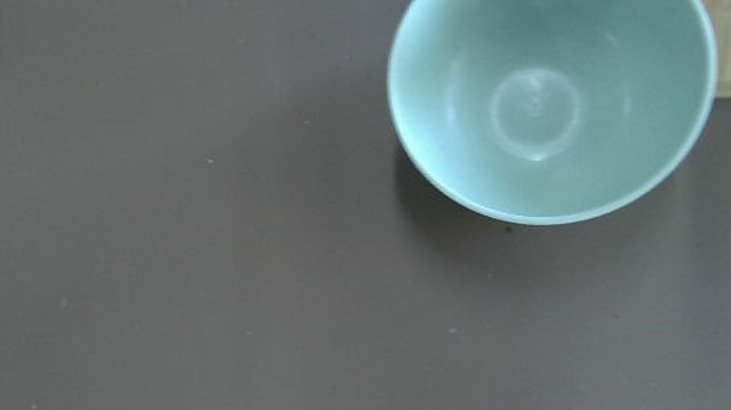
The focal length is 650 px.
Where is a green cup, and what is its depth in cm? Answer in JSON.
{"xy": [552, 62], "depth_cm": 32.4}
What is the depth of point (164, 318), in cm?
36.2
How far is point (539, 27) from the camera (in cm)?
32.0
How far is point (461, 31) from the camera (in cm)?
32.1
